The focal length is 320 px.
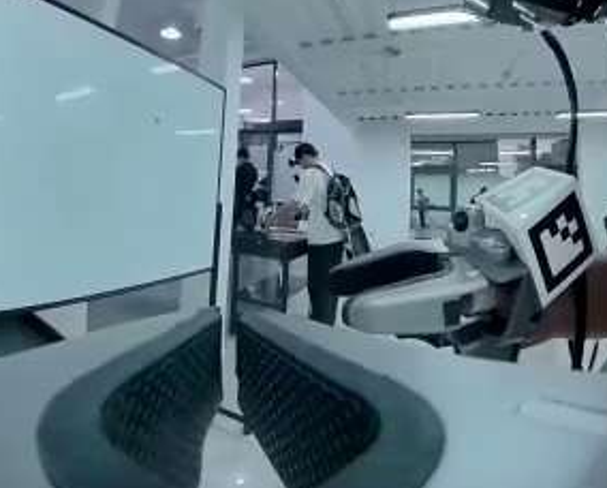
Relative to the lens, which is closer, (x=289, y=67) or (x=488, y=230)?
(x=488, y=230)

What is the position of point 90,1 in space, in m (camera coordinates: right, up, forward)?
(-1.094, 1.254, 1.129)

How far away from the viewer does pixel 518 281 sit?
21.8cm

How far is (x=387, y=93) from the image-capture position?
4.165m

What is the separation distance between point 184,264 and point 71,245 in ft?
1.830

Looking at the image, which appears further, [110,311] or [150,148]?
[110,311]

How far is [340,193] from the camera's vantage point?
2504mm

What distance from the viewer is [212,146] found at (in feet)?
4.574

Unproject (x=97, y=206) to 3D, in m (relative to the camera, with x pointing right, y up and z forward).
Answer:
(-0.635, 0.091, 0.870)

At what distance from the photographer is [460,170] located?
4.691 meters

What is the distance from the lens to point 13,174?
59.7cm

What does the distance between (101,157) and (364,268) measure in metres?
0.923

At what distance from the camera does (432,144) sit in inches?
186.25

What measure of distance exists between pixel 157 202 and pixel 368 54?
2.924 metres

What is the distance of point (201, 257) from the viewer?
144.2cm

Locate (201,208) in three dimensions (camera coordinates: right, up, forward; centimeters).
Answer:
(-45.1, 14.8, 139.6)

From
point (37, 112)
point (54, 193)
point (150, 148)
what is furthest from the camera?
point (150, 148)

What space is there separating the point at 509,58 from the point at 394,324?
168.78 inches

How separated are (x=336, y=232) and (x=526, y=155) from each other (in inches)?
145.52

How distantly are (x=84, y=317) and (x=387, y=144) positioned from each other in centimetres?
443.2

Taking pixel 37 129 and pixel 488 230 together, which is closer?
pixel 488 230

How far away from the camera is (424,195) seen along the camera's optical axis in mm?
4871

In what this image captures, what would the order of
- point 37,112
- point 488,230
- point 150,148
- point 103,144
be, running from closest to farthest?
point 488,230
point 37,112
point 103,144
point 150,148
